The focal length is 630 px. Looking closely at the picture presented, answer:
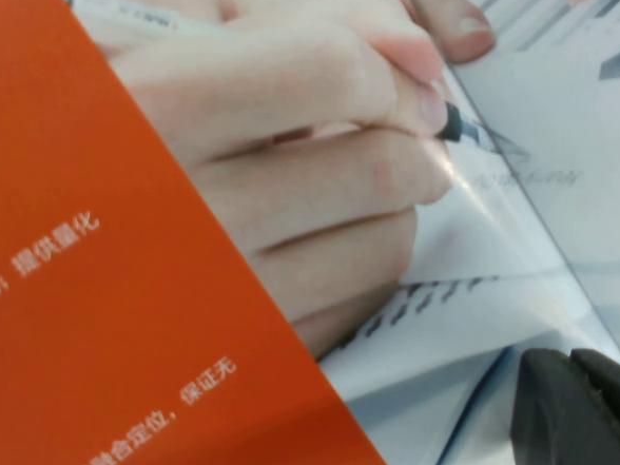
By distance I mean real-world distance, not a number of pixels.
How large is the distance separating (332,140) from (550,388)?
0.163 feet

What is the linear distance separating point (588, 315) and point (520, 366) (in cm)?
1.8

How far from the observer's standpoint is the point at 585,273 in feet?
0.378

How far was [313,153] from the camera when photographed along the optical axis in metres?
0.100

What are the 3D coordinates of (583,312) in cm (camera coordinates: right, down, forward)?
(5.0, 1.5, 11.6)

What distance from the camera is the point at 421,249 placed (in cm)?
10.8

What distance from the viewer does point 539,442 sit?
0.097 metres

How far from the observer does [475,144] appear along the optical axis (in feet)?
0.355

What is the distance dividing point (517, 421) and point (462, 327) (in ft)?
0.064

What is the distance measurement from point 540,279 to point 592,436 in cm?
3.5

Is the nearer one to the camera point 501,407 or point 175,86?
point 175,86

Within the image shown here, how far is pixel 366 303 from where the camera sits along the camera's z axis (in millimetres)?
106

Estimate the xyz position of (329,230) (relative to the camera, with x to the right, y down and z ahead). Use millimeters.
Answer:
(3, 0, 104)

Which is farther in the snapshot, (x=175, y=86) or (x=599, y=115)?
(x=599, y=115)

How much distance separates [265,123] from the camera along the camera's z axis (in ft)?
0.302

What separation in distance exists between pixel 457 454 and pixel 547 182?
0.050m

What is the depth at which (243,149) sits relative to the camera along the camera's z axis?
9.5 cm

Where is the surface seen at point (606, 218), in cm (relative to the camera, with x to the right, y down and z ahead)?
(5.3, -0.2, 11.4)

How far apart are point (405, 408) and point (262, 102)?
0.056 m

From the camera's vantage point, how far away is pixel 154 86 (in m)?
0.084
